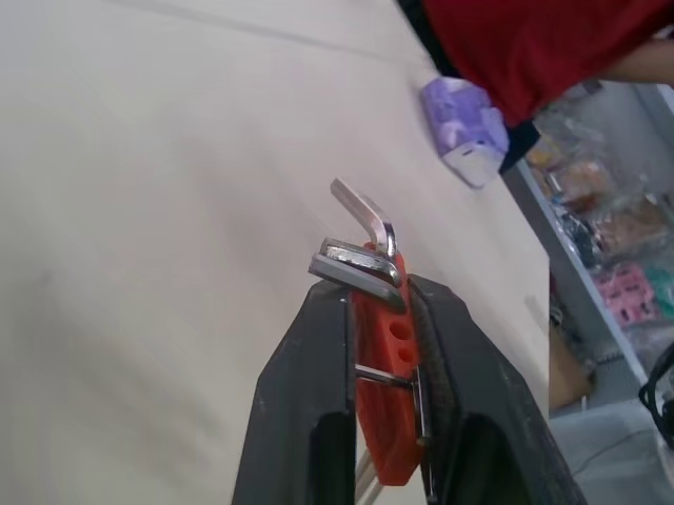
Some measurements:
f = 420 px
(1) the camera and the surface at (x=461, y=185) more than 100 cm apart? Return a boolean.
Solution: false
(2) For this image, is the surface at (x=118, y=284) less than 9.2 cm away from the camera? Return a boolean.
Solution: false
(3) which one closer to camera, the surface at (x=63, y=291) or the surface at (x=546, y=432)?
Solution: The nearer one is the surface at (x=546, y=432).
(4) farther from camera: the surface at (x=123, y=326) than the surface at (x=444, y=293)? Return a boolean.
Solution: true
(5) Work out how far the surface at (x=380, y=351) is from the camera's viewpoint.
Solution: Approximately 8.3 cm.
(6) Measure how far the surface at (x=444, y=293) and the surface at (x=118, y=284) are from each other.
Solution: 10.0 cm
